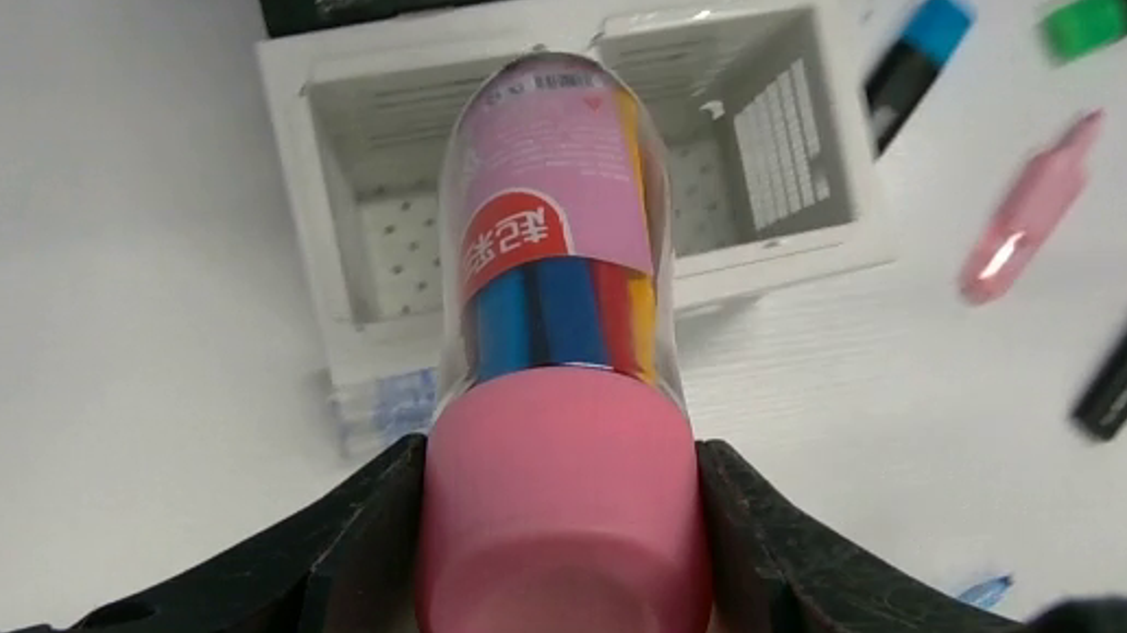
Need the closer of the pink pen and the bottle at column 562, row 535 to the camera.
Answer:
the bottle
Would a 0.01 m slot accommodate the pink pen widthwise? Return a boolean.
Answer:
false
Length of the pink pen (longest side)?
Answer:
approx. 0.119 m
